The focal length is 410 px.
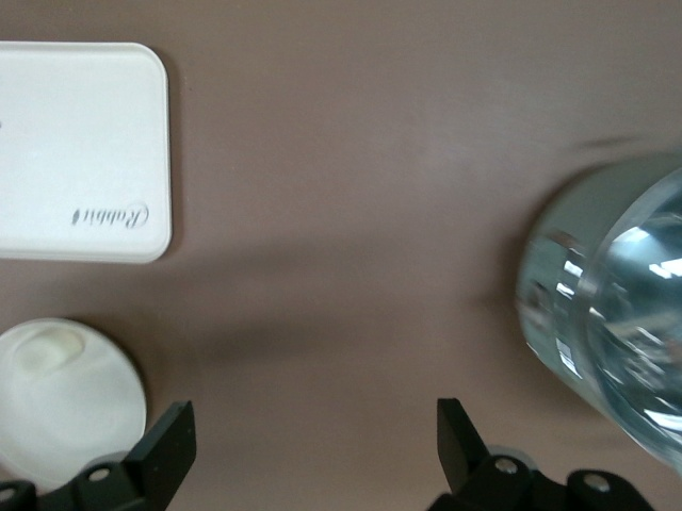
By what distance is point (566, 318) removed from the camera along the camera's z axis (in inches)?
12.19

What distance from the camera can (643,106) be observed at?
1.283 ft

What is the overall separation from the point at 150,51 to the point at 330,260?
10.86 inches

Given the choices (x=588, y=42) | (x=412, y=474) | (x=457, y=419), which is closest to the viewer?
(x=457, y=419)

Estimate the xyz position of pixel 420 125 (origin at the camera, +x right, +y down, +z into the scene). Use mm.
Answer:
(76, -131, 407)

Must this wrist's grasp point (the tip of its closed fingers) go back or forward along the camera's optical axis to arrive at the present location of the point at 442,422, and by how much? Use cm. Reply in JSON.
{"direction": "back", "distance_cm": 2.3}

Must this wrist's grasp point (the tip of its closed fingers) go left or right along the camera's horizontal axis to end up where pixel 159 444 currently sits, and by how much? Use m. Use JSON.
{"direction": "left", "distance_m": 0.043}

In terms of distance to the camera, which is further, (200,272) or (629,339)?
(200,272)

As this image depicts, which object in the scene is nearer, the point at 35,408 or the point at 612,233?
the point at 612,233

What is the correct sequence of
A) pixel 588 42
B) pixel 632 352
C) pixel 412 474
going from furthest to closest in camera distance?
pixel 412 474
pixel 588 42
pixel 632 352

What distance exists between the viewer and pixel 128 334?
45.8cm

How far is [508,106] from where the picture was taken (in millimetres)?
399

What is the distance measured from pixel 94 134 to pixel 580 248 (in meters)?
0.467

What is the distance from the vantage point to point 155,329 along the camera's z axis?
45.6cm

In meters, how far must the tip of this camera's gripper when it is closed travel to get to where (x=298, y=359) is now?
0.294

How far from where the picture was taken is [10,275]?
455 mm

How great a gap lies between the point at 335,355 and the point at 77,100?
1.237 ft

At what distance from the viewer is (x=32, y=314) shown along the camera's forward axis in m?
0.460

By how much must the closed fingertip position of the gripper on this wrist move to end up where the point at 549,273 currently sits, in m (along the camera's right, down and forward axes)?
(0.177, -0.047, 0.168)

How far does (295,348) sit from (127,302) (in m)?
0.193

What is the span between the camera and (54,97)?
420 mm

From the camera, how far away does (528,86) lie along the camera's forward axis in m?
0.396

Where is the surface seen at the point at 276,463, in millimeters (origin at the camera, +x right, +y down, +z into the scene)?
(-77, 237, 470)

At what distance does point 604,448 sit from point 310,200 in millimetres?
414

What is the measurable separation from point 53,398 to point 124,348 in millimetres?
102

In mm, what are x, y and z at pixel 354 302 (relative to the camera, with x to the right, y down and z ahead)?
(11, 48, 438)

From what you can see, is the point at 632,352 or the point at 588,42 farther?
the point at 588,42
